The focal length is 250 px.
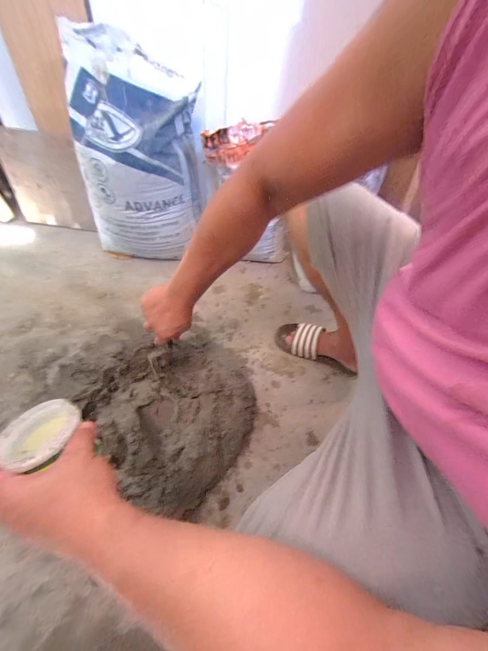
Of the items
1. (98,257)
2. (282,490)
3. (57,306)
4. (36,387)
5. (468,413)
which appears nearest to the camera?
(468,413)

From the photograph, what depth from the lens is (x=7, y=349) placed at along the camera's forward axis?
66.1 cm

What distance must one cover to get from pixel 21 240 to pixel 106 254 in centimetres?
34.6

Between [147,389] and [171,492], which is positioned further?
[147,389]

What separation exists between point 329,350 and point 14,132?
3.902 feet

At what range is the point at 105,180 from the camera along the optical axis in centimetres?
68.4

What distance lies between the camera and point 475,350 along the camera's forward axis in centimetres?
17.1

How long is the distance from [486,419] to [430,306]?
0.10 m

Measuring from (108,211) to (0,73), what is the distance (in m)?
0.85

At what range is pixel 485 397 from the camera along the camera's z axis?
157 millimetres

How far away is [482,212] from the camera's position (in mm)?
159

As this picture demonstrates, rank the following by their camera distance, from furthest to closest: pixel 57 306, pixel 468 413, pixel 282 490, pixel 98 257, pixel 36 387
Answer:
pixel 98 257, pixel 57 306, pixel 36 387, pixel 282 490, pixel 468 413

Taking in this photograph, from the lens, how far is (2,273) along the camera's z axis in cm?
82.9

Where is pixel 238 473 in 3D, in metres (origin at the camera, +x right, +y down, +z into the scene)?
(-0.012, 0.321, 0.540)

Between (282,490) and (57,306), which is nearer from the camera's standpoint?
(282,490)

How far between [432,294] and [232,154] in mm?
659

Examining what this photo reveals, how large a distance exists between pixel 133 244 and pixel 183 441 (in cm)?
66.5

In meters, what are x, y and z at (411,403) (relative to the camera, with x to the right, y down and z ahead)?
(0.156, 0.072, 0.231)

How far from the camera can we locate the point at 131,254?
2.951ft

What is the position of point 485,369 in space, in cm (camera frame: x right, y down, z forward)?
(15.7, 2.9, 16.1)

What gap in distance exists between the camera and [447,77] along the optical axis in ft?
0.51

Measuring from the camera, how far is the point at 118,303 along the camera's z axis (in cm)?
78.9

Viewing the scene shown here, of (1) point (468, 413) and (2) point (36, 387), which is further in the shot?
(2) point (36, 387)
